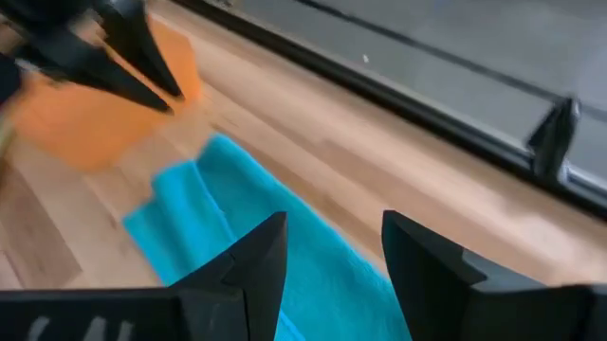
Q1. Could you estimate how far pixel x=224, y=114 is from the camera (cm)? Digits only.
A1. 36.5

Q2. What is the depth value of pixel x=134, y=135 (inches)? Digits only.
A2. 13.7

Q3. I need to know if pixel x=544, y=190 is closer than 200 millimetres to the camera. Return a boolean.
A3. False

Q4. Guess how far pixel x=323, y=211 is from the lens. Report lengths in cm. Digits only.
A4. 28.3

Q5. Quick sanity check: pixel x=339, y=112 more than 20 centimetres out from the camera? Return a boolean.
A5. True

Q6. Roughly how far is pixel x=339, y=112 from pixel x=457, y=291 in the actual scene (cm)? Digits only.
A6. 30.5

